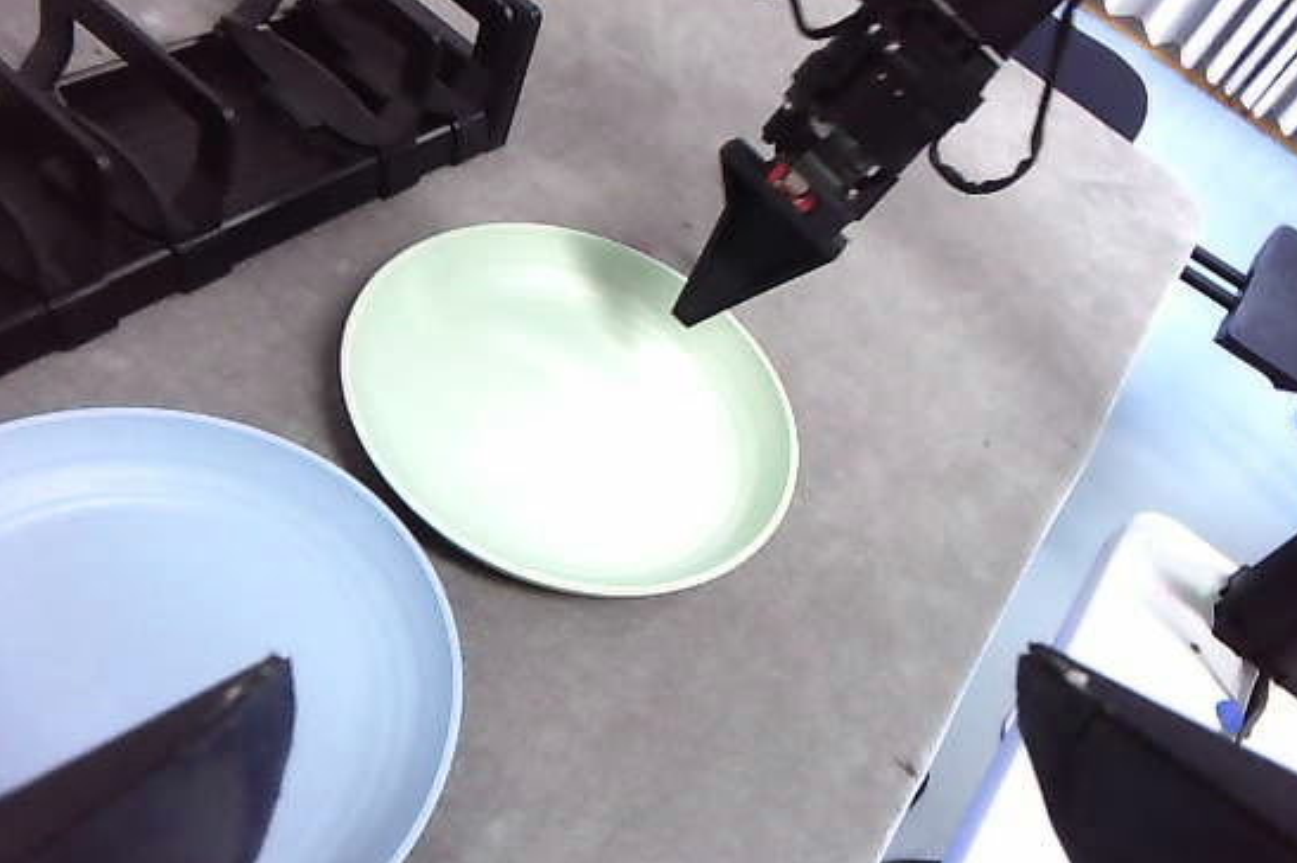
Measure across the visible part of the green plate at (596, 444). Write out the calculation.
True size ≈ 20.1 cm
Edges: (355, 304), (782, 517)
Size in the image = √((782 − 355)² + (517 − 304)²) = 477 px
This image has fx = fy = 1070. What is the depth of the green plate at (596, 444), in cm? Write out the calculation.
Depth = focal length × true size / size in the image = 1070 × 20.1 / 477 = 45.1 cm
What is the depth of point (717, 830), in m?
0.388
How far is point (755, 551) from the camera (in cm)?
47.2
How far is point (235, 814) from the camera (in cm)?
11.4
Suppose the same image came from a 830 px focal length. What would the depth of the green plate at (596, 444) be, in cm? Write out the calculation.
Depth = focal length × true size / size in the image = 830 × 20.1 / 477 = 35.0 cm
